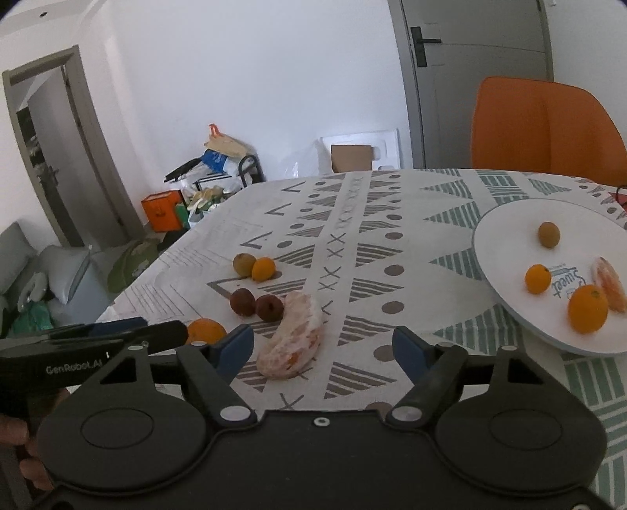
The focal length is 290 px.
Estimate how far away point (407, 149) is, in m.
1.565
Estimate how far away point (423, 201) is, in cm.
37.1
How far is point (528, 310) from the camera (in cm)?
19.3
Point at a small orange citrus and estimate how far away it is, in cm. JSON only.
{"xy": [539, 277], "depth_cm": 19.7}
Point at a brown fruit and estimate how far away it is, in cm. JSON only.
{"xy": [269, 305], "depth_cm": 25.4}
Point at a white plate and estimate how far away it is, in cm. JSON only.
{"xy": [506, 243], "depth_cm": 24.6}
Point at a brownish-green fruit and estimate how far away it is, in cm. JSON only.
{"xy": [245, 261], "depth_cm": 31.4}
